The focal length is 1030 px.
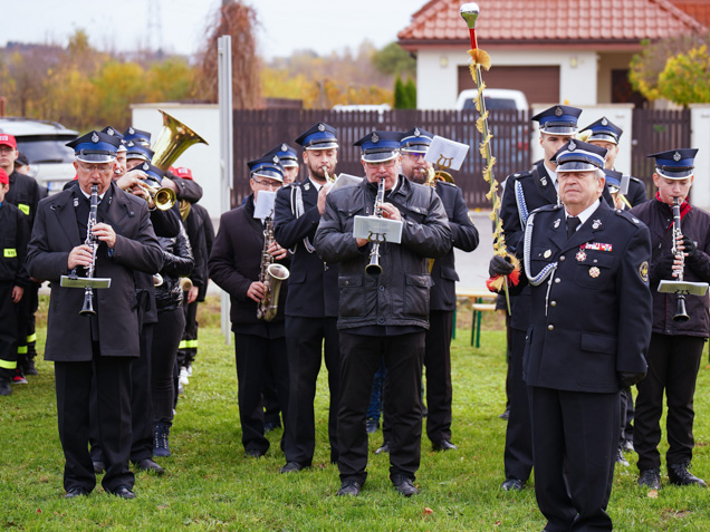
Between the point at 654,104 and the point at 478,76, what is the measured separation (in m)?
25.2

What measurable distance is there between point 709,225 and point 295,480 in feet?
10.7

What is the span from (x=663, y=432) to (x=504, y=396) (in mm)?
1901

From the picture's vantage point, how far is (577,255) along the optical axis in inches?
218

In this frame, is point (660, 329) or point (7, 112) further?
point (7, 112)

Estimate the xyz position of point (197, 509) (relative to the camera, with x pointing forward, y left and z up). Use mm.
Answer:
(6278, 959, -1479)

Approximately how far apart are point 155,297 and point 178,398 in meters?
2.55

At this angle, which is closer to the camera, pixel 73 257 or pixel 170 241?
pixel 73 257

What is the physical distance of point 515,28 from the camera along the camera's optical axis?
28.4 meters

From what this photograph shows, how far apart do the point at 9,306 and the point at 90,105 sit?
32491 millimetres

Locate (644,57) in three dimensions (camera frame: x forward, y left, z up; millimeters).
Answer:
(26450, -7521, 5420)

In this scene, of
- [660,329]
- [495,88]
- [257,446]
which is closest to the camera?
[660,329]

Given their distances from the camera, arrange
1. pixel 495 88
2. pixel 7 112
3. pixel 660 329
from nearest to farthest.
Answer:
pixel 660 329, pixel 495 88, pixel 7 112

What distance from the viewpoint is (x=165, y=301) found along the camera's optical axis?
24.6 ft

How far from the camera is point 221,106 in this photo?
12.3 meters

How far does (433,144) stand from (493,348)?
555 centimetres

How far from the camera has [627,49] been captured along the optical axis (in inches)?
1108

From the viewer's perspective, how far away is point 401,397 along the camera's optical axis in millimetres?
6666

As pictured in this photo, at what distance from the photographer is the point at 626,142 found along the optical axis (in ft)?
75.0

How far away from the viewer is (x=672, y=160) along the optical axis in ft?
21.3

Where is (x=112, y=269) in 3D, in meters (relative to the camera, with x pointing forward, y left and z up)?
(6.39, 1.50, -0.02)

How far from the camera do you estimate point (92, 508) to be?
6.21m

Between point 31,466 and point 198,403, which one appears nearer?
point 31,466
